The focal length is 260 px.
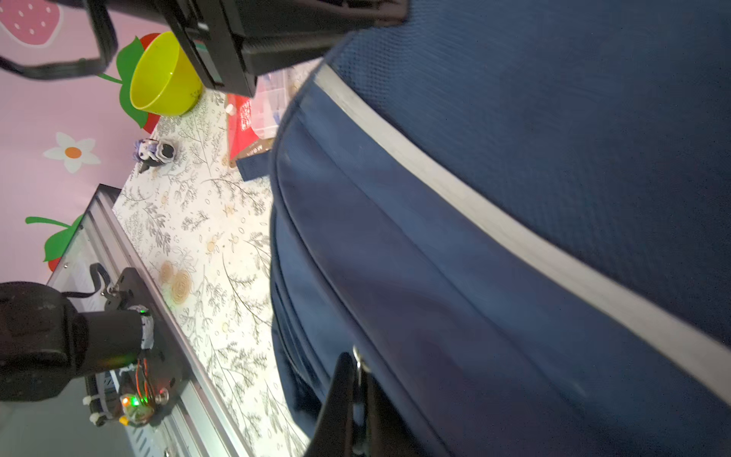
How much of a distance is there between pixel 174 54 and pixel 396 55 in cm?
41.5

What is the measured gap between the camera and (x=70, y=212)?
45.8cm

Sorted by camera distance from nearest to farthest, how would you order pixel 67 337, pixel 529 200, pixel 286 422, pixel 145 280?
pixel 529 200 → pixel 286 422 → pixel 67 337 → pixel 145 280

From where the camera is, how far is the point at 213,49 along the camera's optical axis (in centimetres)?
11.4

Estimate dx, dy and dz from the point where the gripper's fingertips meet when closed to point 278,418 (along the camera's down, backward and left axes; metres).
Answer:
(0.114, -0.134, 0.073)

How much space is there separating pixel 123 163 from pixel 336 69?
560mm

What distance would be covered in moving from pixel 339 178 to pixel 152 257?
1.255 ft

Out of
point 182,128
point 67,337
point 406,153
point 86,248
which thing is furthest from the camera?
point 86,248

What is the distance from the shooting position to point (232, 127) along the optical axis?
0.331 meters

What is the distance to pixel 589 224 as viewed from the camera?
2.67 inches

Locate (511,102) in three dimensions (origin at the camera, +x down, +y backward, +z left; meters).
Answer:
(-0.038, -0.086, -0.050)

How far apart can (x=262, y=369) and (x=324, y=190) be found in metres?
0.212

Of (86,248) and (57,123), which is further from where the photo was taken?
(86,248)

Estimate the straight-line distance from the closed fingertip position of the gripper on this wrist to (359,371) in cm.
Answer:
1.6

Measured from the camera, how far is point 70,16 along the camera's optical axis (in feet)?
1.178

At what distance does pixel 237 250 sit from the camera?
29.2 centimetres

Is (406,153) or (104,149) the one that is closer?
(406,153)

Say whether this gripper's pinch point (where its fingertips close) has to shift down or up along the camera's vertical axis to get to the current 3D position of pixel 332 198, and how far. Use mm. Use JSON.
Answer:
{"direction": "up", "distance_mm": 60}

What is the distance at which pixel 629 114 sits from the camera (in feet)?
0.230

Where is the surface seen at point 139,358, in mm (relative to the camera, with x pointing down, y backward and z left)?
(150, -300, 260)

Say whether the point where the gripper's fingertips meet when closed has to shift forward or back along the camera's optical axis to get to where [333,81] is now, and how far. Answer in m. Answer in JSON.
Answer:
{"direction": "forward", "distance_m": 0.032}

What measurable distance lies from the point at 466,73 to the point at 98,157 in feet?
2.023

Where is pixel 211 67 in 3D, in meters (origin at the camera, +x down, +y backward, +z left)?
(-0.071, -0.124, 0.073)

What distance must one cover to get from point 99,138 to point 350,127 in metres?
0.558

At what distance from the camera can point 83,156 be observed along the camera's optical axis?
1.430ft

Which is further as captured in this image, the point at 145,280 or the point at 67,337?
the point at 145,280

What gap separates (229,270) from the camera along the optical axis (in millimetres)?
292
